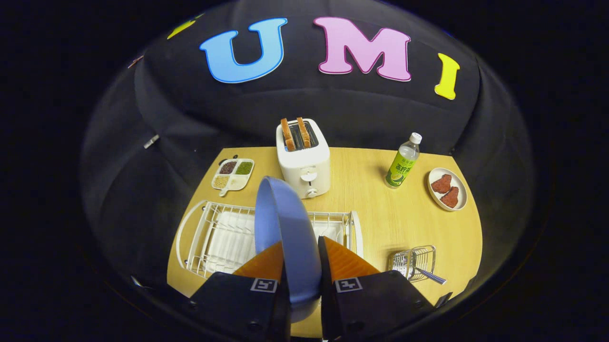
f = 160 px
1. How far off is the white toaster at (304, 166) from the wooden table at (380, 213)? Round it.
26 centimetres or so.
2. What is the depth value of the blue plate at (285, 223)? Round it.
The depth is 10 centimetres.
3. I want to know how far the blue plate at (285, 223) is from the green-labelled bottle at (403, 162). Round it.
Estimated: 39 centimetres.
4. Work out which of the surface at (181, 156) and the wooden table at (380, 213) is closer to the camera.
Looks like the wooden table at (380, 213).
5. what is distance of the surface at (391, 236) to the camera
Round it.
About 33 centimetres from the camera.
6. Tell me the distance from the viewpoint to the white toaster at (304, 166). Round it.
34 centimetres.
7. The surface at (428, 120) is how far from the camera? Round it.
It's roughly 50 centimetres from the lens.
